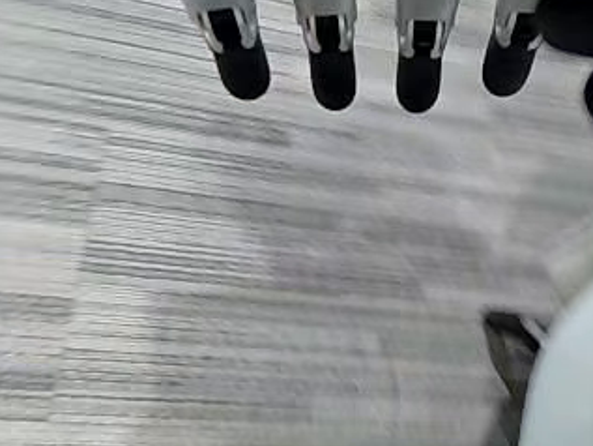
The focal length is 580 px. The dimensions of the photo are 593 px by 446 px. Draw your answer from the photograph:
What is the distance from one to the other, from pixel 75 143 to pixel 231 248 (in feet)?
0.613

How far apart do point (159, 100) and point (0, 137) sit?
0.496 feet

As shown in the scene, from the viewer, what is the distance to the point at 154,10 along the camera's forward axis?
709 millimetres

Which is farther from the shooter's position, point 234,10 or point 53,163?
point 53,163

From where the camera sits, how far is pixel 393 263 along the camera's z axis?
2.097ft

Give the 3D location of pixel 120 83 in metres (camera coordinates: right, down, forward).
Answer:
(-0.181, -0.148, 0.677)

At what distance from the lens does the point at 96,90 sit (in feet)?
2.205

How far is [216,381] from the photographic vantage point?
1.928ft

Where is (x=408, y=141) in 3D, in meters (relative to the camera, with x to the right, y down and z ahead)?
(0.134, -0.098, 0.687)

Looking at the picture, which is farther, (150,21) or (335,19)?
(150,21)

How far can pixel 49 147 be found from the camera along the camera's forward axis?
648 mm

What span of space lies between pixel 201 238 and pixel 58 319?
144mm

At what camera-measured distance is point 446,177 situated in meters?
0.678

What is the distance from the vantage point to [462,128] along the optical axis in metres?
0.700

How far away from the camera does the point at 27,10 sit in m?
0.696

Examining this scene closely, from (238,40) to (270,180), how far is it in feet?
1.595

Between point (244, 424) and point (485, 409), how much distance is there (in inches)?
9.83

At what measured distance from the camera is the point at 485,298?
0.636m

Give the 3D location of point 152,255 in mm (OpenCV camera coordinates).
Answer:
(-138, 33, 620)

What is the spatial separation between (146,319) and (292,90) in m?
0.296
